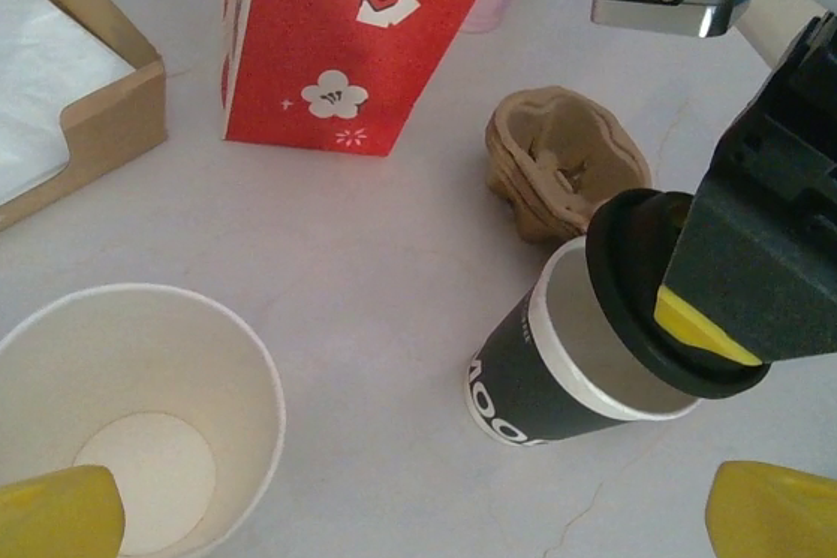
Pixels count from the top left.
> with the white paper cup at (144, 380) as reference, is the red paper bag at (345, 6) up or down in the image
up
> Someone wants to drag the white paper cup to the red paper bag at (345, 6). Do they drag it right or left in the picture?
right
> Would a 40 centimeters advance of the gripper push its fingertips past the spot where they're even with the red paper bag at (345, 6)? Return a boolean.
true
